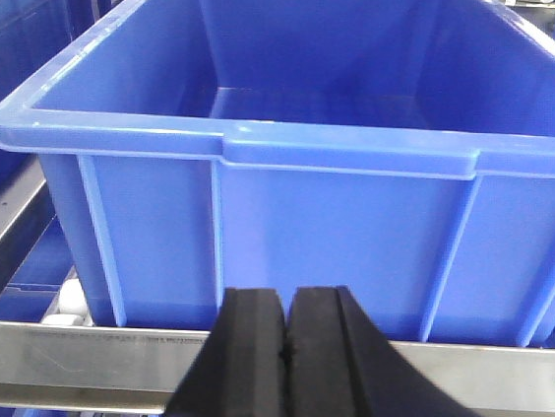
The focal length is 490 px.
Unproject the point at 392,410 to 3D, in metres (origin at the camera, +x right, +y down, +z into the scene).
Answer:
(0.016, 0.028, 0.069)

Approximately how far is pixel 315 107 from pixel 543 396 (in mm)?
437

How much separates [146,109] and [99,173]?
20.3 cm

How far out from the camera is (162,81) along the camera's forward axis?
0.500 meters

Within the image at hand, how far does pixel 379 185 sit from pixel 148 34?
0.980ft

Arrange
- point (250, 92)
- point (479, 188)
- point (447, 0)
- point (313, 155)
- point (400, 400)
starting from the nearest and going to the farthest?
point (400, 400) < point (313, 155) < point (479, 188) < point (447, 0) < point (250, 92)

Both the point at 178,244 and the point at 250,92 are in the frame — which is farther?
the point at 250,92

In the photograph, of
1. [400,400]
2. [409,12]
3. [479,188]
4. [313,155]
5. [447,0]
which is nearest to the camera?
[400,400]

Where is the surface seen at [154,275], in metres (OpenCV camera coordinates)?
(-0.077, 0.042, 0.307)

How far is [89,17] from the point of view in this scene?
2.142ft

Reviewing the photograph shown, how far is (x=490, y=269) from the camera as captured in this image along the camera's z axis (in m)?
0.292

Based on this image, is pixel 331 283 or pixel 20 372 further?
pixel 20 372

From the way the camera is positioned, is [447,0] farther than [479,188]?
Yes

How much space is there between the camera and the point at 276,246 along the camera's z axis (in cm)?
28.6

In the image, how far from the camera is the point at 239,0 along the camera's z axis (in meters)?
0.634

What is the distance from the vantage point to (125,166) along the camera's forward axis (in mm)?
255

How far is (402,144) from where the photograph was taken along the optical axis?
0.764 feet

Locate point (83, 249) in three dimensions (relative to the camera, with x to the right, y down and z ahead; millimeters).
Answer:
(-118, 25, 298)

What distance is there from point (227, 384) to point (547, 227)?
0.821 ft

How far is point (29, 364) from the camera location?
338mm

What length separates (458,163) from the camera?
23.1cm

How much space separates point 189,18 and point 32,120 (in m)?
0.406

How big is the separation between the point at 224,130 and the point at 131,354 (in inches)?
7.08
